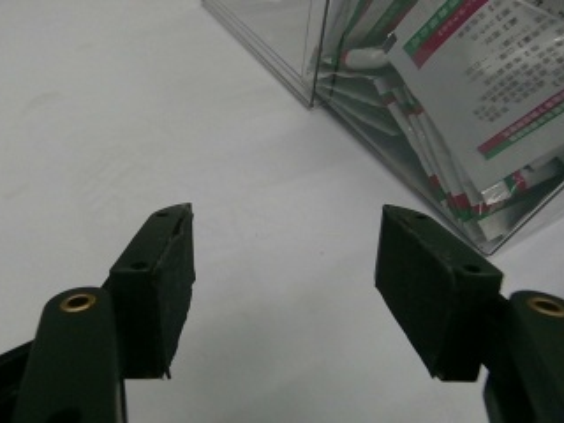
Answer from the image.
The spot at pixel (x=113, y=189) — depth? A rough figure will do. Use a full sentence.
The depth of the spot at pixel (x=113, y=189) is 197 mm.

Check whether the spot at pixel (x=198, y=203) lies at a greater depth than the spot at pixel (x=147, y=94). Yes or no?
no

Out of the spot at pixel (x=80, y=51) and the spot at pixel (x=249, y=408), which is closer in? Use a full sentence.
For the spot at pixel (x=80, y=51) versus the spot at pixel (x=249, y=408), closer to the camera is the spot at pixel (x=249, y=408).

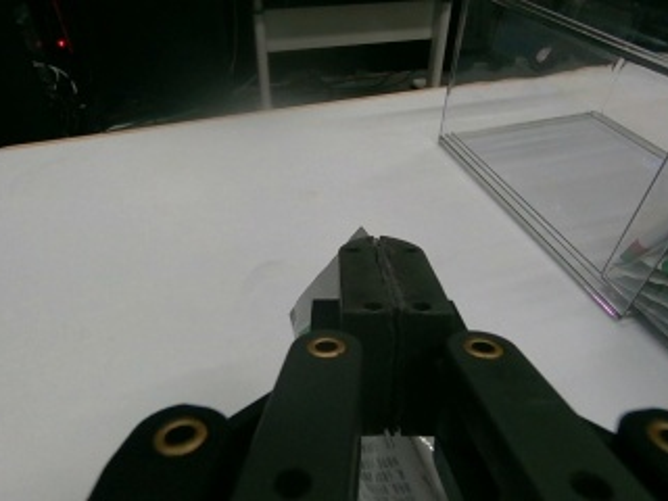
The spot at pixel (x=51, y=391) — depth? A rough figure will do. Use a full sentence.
The depth of the spot at pixel (x=51, y=391) is 188 mm.

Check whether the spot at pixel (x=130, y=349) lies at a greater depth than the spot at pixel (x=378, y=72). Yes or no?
no

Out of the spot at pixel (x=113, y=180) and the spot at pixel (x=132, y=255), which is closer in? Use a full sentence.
For the spot at pixel (x=113, y=180) versus the spot at pixel (x=132, y=255), closer to the camera is the spot at pixel (x=132, y=255).

